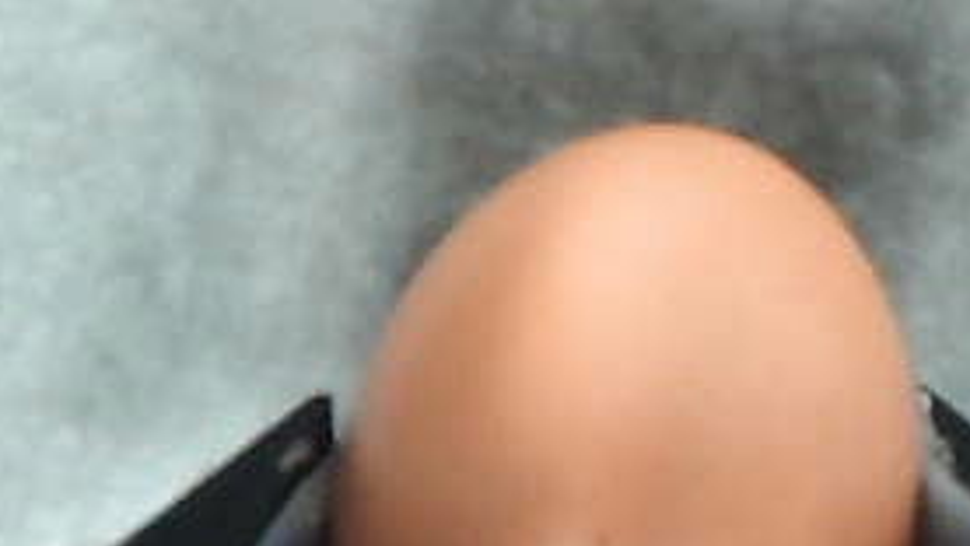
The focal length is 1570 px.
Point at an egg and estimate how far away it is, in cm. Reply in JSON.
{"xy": [628, 502], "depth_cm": 9.6}
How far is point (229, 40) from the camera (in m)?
0.14
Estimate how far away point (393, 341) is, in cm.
11.2
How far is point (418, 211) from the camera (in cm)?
14.4
